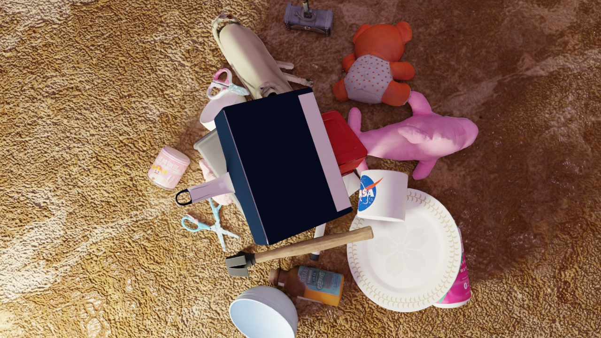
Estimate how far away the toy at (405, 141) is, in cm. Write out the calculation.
Endpoints: (348, 116), (478, 132)
Physical span ~ 26.0 cm
Apparent span = sqrt((478 - 348)**2 + (132 - 116)**2) = 131 px
Focal length ~ 430 px
Depth = focal length * physical span / apparent span = 430 * 26.0 / 131 = 85.3 cm
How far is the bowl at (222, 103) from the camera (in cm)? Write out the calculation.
Endpoints: (205, 128), (242, 95)
Physical span ~ 10.4 cm
Apparent span = sqrt((242 - 205)**2 + (128 - 95)**2) = 50 px
Depth = focal length * physical span / apparent span = 430 * 10.4 / 50 = 89.4 cm
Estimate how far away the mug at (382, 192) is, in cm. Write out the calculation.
Endpoints: (382, 169), (382, 220)
Physical span ~ 10.2 cm
Apparent span = 220 - 169 = 51 px
Depth = focal length * physical span / apparent span = 430 * 10.2 / 51 = 86.0 cm
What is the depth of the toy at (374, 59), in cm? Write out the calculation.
Endpoints: (375, 24), (375, 103)
Physical span ~ 16.0 cm
Apparent span = 103 - 24 = 79 px
Depth = focal length * physical span / apparent span = 430 * 16.0 / 79 = 87.1 cm
